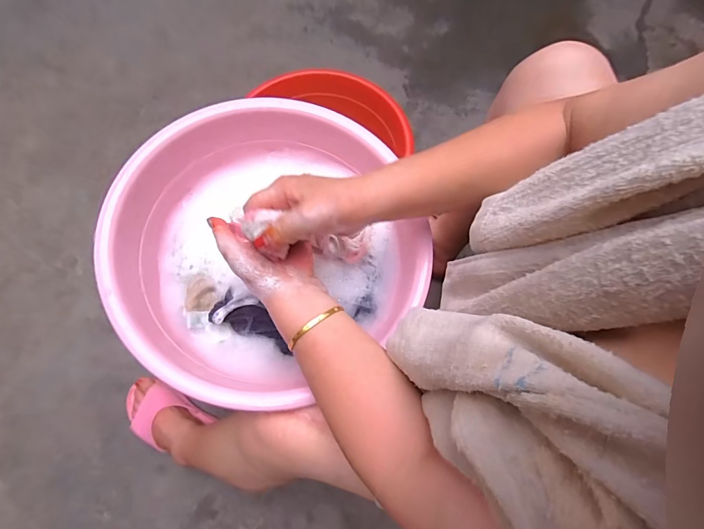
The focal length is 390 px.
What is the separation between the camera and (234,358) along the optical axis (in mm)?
443

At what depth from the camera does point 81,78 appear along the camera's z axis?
1114mm

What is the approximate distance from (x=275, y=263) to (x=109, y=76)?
1104 mm

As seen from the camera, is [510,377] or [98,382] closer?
[510,377]

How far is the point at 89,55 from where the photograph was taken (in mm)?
1110

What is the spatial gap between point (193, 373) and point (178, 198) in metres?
0.23

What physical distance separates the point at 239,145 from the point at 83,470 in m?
0.70

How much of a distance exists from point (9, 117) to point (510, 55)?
1.34 m

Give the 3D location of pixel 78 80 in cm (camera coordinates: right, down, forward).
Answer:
(-76.7, -51.2, 111.1)

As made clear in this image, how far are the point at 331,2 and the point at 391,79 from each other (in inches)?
13.30

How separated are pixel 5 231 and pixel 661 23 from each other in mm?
1807

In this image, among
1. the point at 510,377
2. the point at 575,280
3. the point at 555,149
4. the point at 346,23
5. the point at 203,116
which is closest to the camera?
the point at 510,377

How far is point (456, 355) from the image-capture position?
24.8 centimetres

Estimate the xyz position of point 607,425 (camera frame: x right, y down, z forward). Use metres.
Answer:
(0.096, 0.061, 0.144)

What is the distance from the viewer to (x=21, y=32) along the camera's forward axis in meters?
1.16

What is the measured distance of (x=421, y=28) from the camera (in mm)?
1182

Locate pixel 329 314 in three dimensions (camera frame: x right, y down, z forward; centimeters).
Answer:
(-2.1, 4.8, 36.4)

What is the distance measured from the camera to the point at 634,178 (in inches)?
7.92

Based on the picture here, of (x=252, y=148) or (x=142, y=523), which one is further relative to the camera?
(x=142, y=523)

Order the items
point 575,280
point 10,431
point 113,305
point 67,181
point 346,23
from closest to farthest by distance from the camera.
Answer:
point 575,280
point 113,305
point 10,431
point 67,181
point 346,23

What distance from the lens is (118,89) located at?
40.99 inches

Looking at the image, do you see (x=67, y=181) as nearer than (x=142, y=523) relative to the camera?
No

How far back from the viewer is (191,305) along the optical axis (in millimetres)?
471
